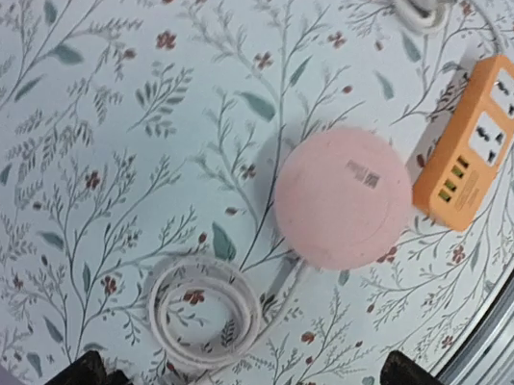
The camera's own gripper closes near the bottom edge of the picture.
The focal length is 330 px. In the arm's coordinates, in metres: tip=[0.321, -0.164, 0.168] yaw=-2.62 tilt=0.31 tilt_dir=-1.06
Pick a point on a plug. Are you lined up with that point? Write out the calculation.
Plug: at (453, 182)
Where the gripper would land: (243, 247)
Offset right in the picture ≈ 0.161 m
Offset up in the picture ≈ 0.055 m
Picture right, in the arm's axes = (cos(yaw), sin(yaw)) = (cos(-2.62), sin(-2.62)) = (-0.867, -0.498)
Picture up, in the arm's axes = (-sin(yaw), cos(yaw)) = (0.498, -0.867)
Move = offset right × picture right + offset up × picture up = 0.161 × (-0.867, -0.498) + 0.055 × (0.498, -0.867) = (-0.112, -0.128) m
Goal = tip + move = (0.321, -0.164) + (-0.112, -0.128) = (0.209, -0.292) m
Length of the move = √((-0.112)² + (-0.128)²) = 0.170 m
Lined up (within 0.02 m)? 0.170 ≥ 0.02, so no
